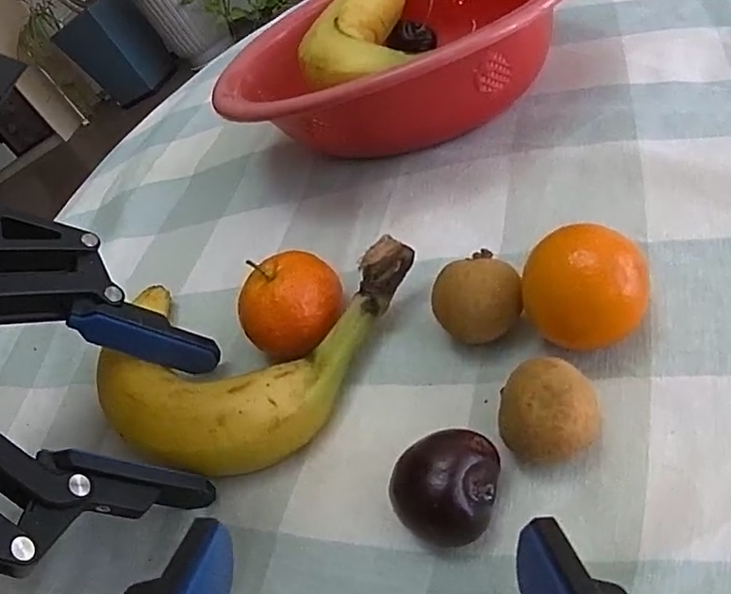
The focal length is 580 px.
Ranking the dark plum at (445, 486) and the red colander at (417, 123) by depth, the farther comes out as the red colander.
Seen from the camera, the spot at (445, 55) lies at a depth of 20 cm.
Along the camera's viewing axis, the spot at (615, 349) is 16 cm out.
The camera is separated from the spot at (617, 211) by 19 cm.
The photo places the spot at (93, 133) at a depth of 261 cm.
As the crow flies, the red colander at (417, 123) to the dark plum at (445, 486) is 16 cm.
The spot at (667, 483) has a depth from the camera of 13 cm.
